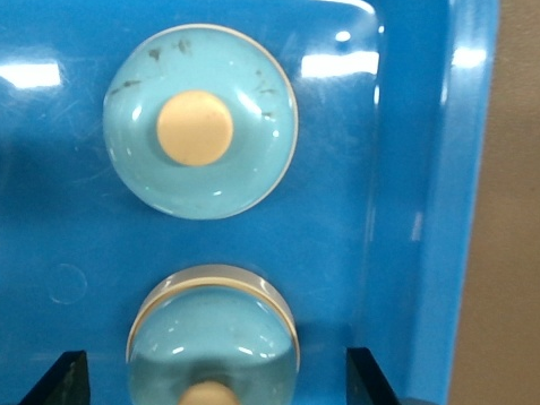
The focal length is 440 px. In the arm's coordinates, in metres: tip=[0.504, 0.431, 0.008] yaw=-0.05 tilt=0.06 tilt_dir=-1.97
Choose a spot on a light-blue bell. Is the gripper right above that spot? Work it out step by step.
Light-blue bell: at (210, 371)
Going straight down, the gripper lands at: (217, 356)
Error right in the image ≈ 0.000 m
Error up in the image ≈ 0.011 m (measured parallel to the ground, though from here the point appears below the landing spot)
Image right, in the arm's axes = (cos(yaw), sin(yaw)) = (cos(-0.05), sin(-0.05)) = (0.999, -0.050)
Image up, in the arm's axes = (-sin(yaw), cos(yaw)) = (0.050, 0.999)
Move = error right × image right + error up × image up = 0.000 × (0.999, -0.050) + 0.011 × (0.050, 0.999) = (0.001, 0.011) m
Goal = tip + move = (0.504, 0.431) + (0.001, 0.011) = (0.505, 0.442) m
Distance to move = √(0.001² + 0.011²) = 0.011 m
Lined up (within 0.02 m)? 0.011 < 0.02, so yes
